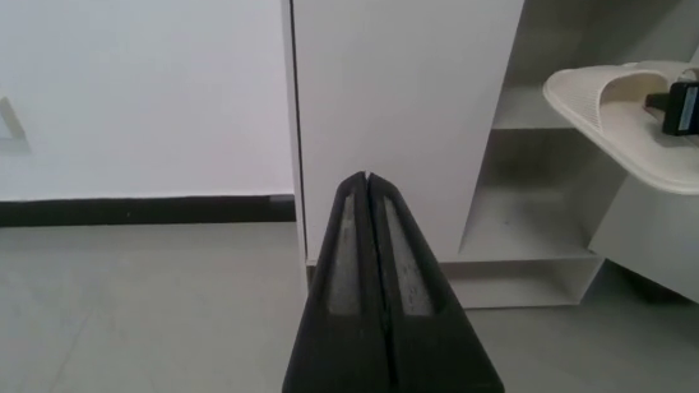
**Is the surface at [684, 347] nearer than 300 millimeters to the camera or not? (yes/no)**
no

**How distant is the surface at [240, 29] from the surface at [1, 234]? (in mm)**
559 millimeters

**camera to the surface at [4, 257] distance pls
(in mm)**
656 millimeters

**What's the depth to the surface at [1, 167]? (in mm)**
640 millimeters

